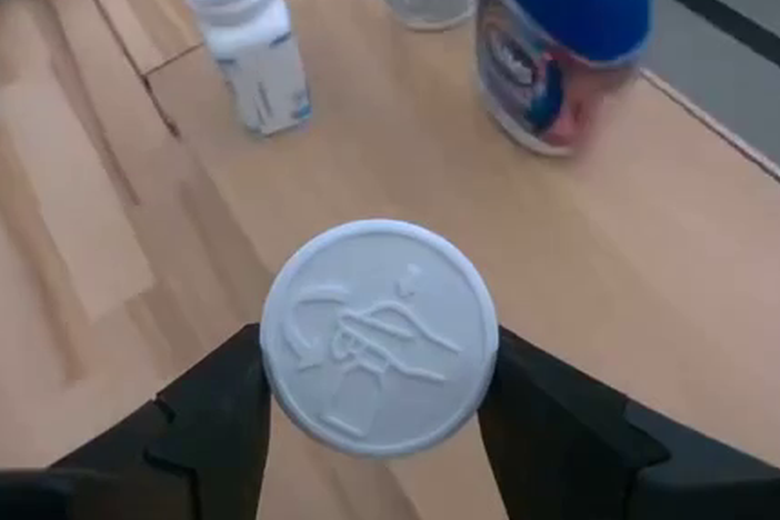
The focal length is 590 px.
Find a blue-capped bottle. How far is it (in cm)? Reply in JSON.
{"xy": [564, 4], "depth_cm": 19.6}
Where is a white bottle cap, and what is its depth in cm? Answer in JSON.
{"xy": [377, 335], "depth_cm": 9.5}
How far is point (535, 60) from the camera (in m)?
0.219
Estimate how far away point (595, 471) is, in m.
0.066
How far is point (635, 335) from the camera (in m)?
0.221
